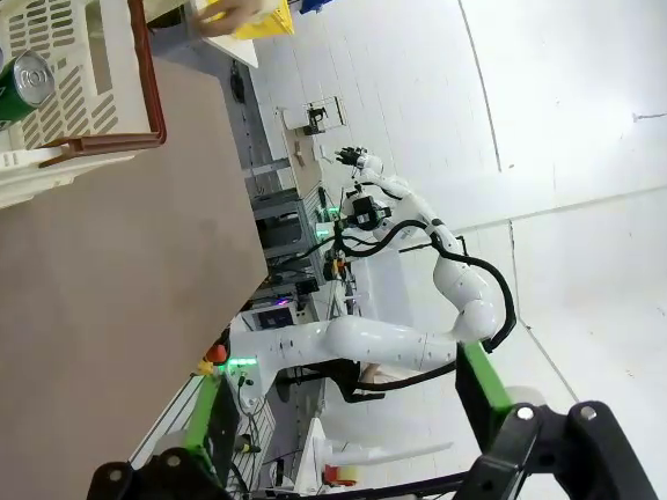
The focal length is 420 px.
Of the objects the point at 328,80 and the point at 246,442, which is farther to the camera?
the point at 328,80

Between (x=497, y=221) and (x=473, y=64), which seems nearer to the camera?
(x=473, y=64)

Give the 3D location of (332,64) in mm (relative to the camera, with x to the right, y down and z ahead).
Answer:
(-3, -1929, 4063)

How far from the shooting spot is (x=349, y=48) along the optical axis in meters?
3.99

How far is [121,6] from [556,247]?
184.47 inches

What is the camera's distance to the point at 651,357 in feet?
9.71

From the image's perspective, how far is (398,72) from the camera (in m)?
3.99

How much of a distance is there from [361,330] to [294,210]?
2.14 metres

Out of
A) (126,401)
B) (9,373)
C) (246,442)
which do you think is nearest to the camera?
(9,373)

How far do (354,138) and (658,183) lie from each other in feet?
11.69

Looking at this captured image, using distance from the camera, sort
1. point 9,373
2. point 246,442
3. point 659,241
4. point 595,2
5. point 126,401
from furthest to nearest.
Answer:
point 659,241 > point 595,2 > point 246,442 > point 126,401 > point 9,373

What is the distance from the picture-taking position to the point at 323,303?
3.20m

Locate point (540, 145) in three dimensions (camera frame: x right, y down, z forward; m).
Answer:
(2.161, -1.101, 3.930)

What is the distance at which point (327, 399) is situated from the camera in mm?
4123

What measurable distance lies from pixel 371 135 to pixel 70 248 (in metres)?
3.98

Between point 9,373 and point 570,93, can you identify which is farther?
point 570,93

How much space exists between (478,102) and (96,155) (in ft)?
14.03

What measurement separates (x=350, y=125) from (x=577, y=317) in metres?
3.23

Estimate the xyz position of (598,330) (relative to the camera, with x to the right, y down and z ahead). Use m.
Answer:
(2.737, 0.819, 3.679)

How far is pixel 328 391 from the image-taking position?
4201 mm

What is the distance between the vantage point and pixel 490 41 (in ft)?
12.28

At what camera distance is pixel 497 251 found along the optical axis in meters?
4.30

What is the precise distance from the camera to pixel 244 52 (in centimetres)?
138.6
